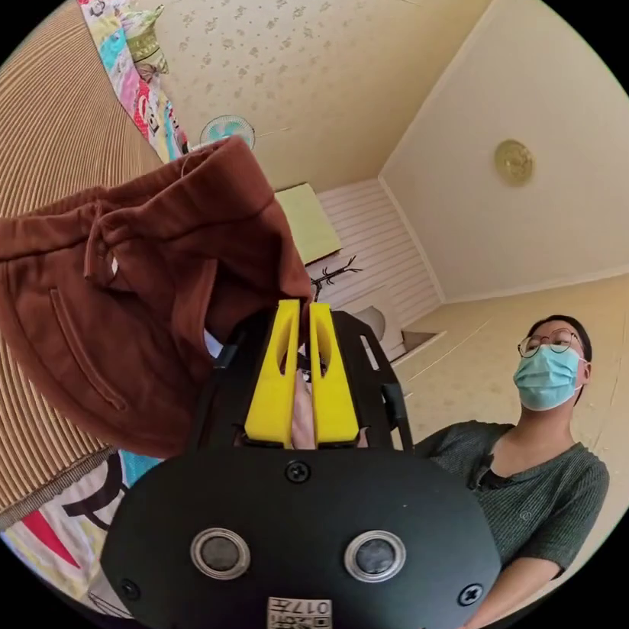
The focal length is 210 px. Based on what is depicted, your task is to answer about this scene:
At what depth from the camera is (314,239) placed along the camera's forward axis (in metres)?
2.731

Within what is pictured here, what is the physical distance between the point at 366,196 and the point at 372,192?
0.500 feet

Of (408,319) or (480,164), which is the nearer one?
(480,164)

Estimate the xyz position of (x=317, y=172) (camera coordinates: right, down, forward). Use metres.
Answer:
(0.048, -1.928, 2.573)

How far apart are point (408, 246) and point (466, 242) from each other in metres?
1.119

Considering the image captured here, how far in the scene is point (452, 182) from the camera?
2053 millimetres

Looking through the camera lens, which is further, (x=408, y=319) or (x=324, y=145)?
(x=408, y=319)

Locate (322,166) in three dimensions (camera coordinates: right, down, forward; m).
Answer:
(0.120, -1.972, 2.490)

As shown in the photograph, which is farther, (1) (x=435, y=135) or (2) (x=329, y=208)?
(2) (x=329, y=208)

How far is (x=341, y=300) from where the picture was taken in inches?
122.53

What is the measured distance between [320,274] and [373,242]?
3.492 ft

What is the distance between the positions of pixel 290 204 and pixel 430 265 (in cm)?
251.7

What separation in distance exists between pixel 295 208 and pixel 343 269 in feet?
3.624

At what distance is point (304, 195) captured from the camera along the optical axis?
2678mm

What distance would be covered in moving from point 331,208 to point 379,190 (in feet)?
3.423

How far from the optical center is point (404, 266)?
3.357m

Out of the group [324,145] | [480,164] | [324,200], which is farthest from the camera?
[324,200]

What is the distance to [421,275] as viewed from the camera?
3421 millimetres

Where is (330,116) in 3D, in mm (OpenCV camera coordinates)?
(187, -2016, 1636)

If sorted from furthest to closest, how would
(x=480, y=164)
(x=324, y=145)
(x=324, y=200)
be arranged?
(x=324, y=200) > (x=324, y=145) > (x=480, y=164)

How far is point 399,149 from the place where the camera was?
2.497m

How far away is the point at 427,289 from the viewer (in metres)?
3.438

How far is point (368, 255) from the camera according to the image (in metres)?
3.229
